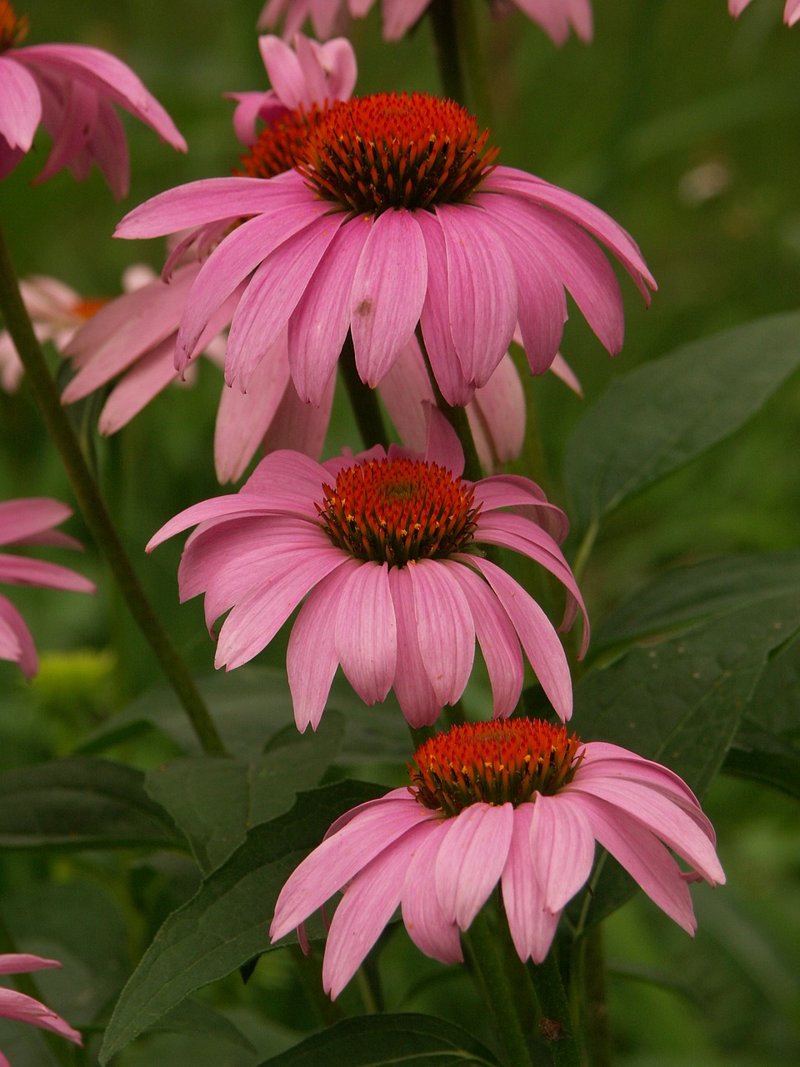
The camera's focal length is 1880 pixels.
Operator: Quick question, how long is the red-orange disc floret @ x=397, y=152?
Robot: 1.4 inches
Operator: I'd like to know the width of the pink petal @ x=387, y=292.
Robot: 0.5 inches
